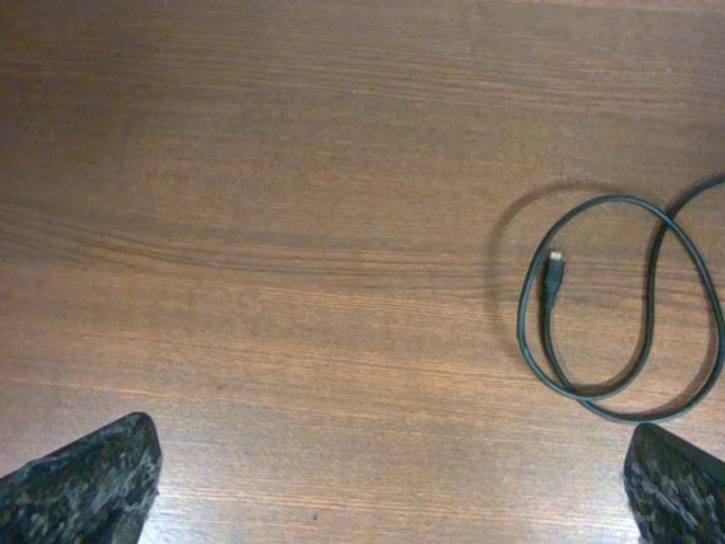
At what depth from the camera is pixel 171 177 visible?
44.4 cm

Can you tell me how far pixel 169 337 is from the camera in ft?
1.372

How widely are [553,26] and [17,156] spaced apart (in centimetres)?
49.9

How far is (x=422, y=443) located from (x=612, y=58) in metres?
0.373

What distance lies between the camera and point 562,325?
38.4 cm

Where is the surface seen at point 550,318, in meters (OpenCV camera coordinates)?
(0.153, 0.037, 0.386)

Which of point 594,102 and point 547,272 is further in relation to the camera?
point 594,102

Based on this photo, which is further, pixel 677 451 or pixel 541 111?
pixel 541 111

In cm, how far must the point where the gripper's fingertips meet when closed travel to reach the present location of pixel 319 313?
31.6

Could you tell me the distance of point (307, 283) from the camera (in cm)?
41.4

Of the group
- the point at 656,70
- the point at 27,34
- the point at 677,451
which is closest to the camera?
the point at 677,451

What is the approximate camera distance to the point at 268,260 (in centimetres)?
42.1

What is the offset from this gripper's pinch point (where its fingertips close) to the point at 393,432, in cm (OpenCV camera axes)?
(1.8, 9.3, 29.0)

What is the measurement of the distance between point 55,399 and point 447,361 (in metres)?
0.322

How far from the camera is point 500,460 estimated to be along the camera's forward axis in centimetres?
37.2

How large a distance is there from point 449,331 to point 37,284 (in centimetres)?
35.2

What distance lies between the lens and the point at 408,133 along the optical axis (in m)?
0.428

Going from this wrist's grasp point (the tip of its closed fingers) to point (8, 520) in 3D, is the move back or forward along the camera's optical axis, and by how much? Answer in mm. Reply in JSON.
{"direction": "back", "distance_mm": 33}

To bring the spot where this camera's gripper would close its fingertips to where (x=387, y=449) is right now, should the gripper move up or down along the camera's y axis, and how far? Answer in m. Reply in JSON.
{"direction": "down", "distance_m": 0.105}

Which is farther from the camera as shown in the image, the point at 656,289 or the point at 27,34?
the point at 27,34

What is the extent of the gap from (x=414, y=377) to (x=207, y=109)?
29.9 cm

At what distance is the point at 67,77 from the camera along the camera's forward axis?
1.556ft

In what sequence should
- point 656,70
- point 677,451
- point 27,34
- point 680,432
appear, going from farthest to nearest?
point 27,34 > point 656,70 > point 680,432 > point 677,451

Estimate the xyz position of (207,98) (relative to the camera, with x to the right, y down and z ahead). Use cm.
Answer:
(-13.9, -15.6, 45.5)

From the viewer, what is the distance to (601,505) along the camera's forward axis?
0.357 metres

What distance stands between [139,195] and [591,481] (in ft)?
1.450

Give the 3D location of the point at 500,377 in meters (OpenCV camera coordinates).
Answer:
(0.110, 0.084, 0.382)
